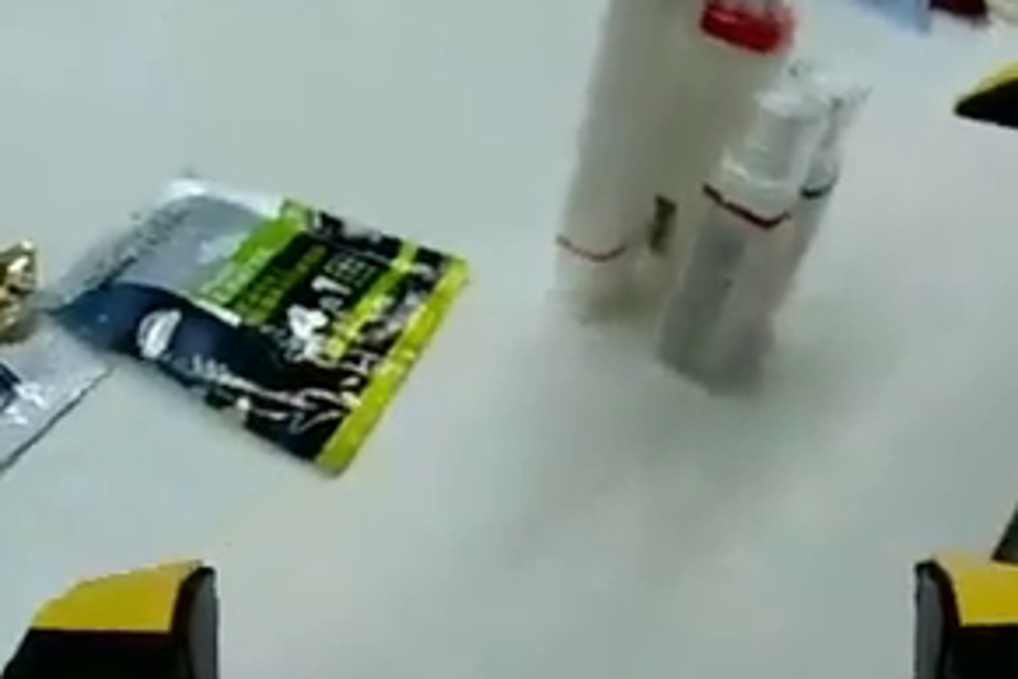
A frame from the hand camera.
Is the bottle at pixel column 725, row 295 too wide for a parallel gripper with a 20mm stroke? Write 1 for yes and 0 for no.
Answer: 1
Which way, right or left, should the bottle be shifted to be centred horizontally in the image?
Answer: left
